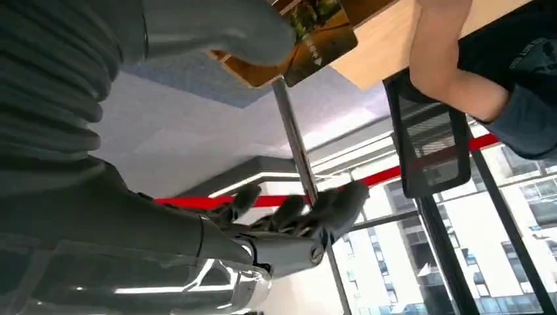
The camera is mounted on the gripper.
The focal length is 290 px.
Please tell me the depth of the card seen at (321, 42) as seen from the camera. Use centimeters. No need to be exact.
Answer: About 15 cm from the camera.
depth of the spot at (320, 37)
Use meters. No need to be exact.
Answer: Around 0.14 m.
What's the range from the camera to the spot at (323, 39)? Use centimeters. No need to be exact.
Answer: About 14 cm.
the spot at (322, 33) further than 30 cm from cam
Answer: no
